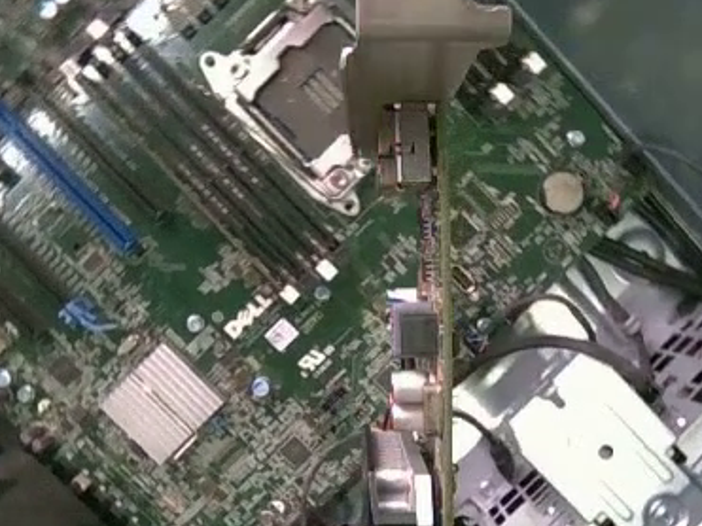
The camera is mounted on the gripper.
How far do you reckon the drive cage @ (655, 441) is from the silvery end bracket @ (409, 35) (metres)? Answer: Around 0.222 metres.
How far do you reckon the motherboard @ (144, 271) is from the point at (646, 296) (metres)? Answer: Around 0.255 metres.
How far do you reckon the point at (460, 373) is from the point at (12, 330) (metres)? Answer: Around 0.217 metres.
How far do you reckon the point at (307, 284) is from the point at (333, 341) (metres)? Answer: Around 0.036 metres.
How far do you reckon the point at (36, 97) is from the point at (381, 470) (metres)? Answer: Around 0.292 metres.
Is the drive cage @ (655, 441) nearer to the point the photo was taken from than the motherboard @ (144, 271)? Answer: Yep.
